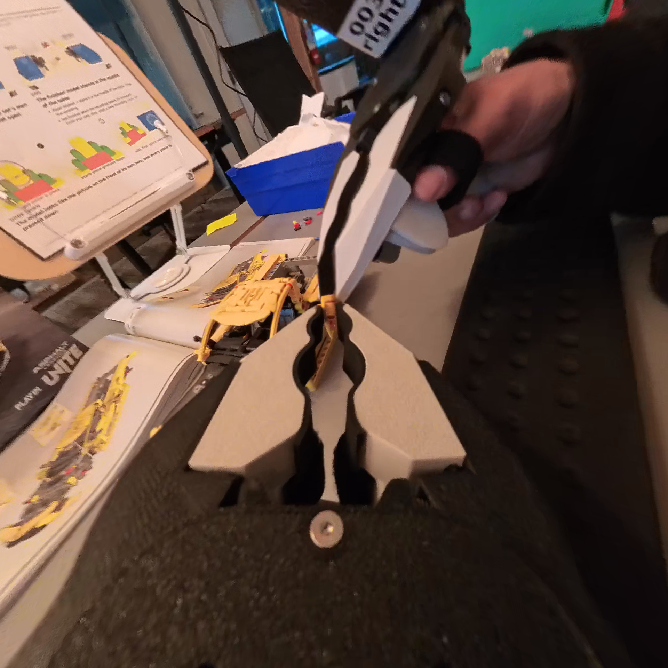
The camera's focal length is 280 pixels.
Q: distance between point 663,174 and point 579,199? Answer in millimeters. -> 49
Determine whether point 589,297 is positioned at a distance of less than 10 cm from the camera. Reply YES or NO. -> NO
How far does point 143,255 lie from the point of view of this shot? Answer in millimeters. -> 2728
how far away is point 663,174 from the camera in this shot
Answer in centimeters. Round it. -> 19
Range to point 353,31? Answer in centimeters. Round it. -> 16
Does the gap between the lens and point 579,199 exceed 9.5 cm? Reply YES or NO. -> YES
